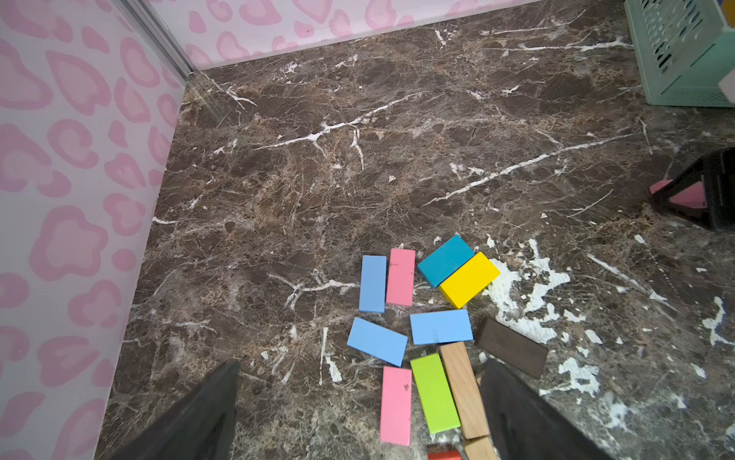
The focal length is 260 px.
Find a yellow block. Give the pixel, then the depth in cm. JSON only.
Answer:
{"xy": [469, 278], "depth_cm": 28.3}

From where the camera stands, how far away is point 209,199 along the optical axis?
392 millimetres

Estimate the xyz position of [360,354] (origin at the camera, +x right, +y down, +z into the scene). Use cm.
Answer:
(0.0, 13.0, 28.6)

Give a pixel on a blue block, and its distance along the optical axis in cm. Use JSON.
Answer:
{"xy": [372, 283], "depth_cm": 29.7}

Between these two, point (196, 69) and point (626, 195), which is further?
point (196, 69)

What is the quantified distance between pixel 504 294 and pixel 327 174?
0.27 metres

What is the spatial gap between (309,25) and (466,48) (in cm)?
29.1

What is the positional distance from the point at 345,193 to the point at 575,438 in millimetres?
322

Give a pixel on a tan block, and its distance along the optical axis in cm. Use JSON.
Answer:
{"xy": [463, 388], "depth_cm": 24.7}

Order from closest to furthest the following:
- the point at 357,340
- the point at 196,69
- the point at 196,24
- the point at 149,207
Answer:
1. the point at 357,340
2. the point at 149,207
3. the point at 196,24
4. the point at 196,69

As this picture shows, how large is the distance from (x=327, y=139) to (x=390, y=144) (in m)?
0.10

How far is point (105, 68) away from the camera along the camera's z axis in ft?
1.29

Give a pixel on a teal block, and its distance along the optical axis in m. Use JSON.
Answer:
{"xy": [445, 261], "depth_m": 0.294}

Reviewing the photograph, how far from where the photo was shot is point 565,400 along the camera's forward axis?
24.5cm

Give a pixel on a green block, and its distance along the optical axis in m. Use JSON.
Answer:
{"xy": [435, 393], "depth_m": 0.249}

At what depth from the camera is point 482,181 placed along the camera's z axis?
0.34 metres

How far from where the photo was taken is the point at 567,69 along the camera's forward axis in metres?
0.38

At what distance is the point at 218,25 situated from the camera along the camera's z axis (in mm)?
479

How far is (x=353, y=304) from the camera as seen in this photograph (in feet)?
1.00

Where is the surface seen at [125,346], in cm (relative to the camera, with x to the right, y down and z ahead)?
(-29.9, 14.1, 32.8)

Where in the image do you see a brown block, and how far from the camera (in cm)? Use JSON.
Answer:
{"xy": [512, 347], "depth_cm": 25.4}

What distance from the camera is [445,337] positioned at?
26.5cm

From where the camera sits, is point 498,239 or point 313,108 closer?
point 498,239
